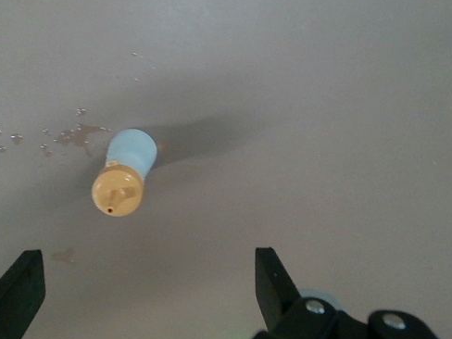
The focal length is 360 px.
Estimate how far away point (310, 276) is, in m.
0.583
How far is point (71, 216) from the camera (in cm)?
55.8
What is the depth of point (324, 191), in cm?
55.2
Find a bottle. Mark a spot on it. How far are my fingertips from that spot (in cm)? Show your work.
Where the fingertips would meet: at (150, 253), depth ~ 16.4 cm
Bottle: at (118, 188), depth ~ 38.0 cm
Forward = object depth - fingertip depth = 38.0 - 16.4 = 21.6 cm
Right of the fingertips ~ -4.9 cm
Down from the fingertips ~ 1.0 cm
Straight-line distance = sqrt(forward**2 + right**2 + down**2) = sqrt(21.6**2 + (-4.9)**2 + 1.0**2) = 22.2 cm
